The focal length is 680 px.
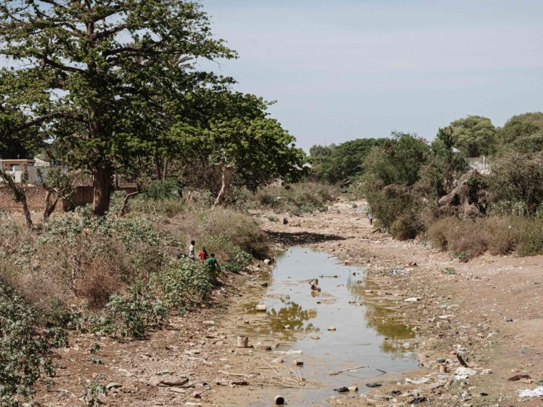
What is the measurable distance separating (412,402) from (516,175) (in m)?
15.7

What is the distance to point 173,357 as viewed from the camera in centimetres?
1089

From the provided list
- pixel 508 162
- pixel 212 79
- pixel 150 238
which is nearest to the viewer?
pixel 150 238

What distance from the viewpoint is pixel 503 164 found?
905 inches

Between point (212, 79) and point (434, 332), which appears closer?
point (434, 332)

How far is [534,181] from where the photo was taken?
22573 mm

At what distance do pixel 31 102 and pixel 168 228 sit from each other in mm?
7179

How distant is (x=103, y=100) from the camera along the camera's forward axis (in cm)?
2434

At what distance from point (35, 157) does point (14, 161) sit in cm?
1649

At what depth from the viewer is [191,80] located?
26.6 m

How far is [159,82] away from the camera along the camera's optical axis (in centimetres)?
2577

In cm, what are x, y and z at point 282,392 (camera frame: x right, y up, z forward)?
(15, -261, 945)

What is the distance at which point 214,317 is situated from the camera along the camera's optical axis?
14.3m

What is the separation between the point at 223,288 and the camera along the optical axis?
1735 cm

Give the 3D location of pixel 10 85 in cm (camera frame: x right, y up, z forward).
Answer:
(-910, 411, 2374)

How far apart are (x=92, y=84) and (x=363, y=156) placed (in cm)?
4872

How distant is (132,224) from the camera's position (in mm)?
16438

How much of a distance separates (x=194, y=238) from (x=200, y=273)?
5.46 m

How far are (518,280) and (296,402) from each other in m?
8.86

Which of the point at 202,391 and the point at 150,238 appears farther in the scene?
the point at 150,238

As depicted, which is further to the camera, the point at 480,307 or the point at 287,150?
the point at 287,150

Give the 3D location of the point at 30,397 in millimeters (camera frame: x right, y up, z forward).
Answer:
(-2729, -2201, 7739)

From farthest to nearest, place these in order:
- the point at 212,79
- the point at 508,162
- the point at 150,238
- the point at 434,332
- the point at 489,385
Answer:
the point at 212,79
the point at 508,162
the point at 150,238
the point at 434,332
the point at 489,385
